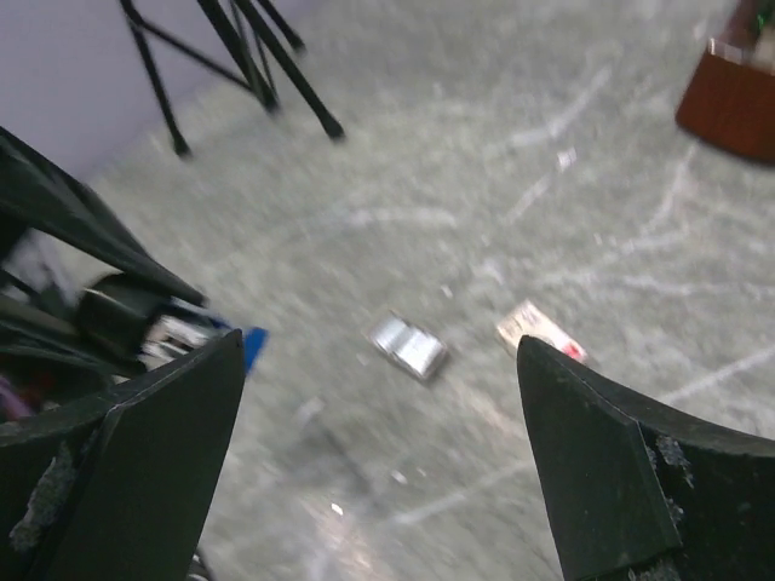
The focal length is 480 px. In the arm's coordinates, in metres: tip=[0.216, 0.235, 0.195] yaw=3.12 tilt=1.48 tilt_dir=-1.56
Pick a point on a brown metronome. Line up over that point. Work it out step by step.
Brown metronome: pixel (728, 105)
Spot straight below the gripper: (482, 480)
Gap right in the image ≈ 0.210 m
Gap up in the image ≈ 0.239 m
Image right, in the arm's axes = (cos(yaw), sin(yaw)) = (cos(3.12), sin(3.12)) = (-1.000, 0.022)
Image up, in the arm's axes = (-sin(yaw), cos(yaw)) = (-0.022, -1.000)
Move = gap right * image right + gap up * image up = 0.210 * (-1.000, 0.022) + 0.239 * (-0.022, -1.000) = (-0.215, -0.234) m
Goal = tip + move = (0.216, 0.235) + (-0.215, -0.234) = (0.001, 0.001) m
Length of the move = sqrt((-0.215)^2 + (-0.234)^2) = 0.318 m
Lined up to begin with (within 0.02 m)? 0.318 >= 0.02, so no
